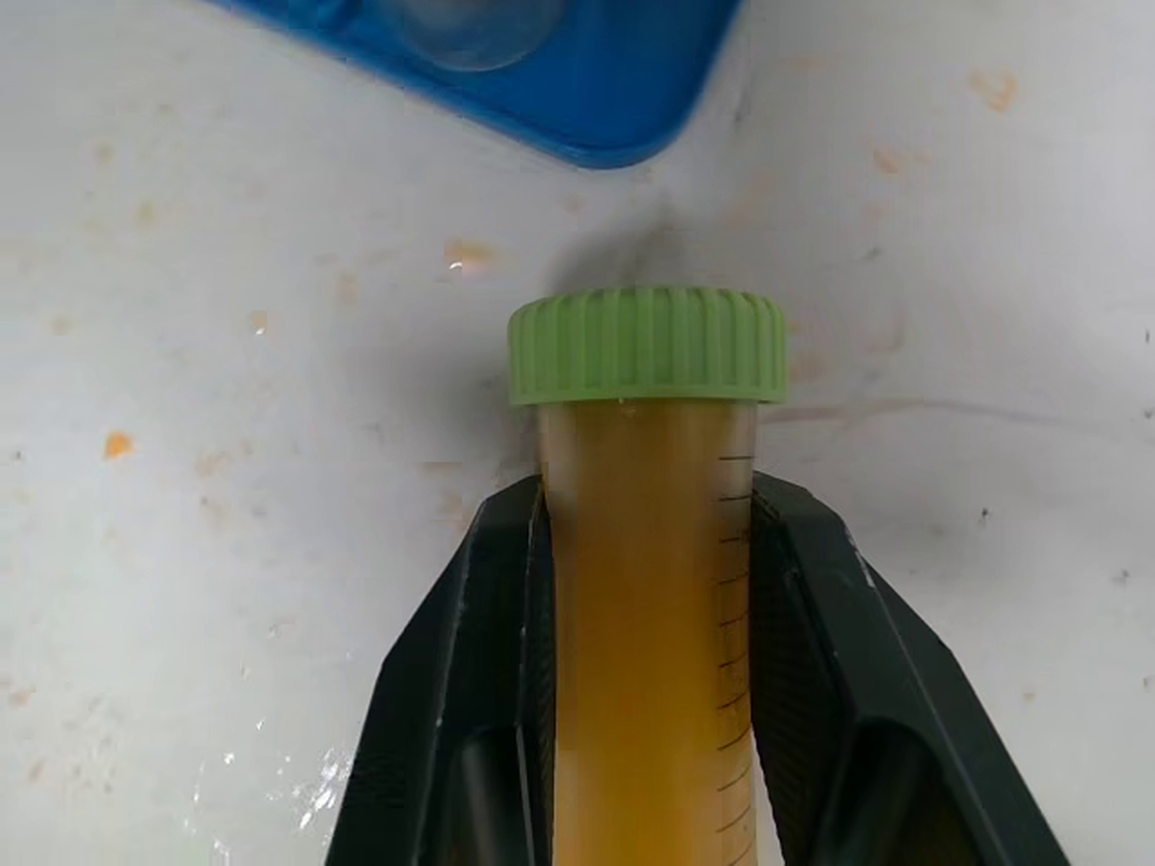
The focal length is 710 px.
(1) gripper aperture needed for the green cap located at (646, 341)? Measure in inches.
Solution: Close to 0.5 inches.
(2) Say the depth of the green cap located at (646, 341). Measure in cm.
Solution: It's 7.9 centimetres away.
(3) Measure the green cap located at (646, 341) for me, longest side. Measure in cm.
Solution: Best guess, 3.4 centimetres.
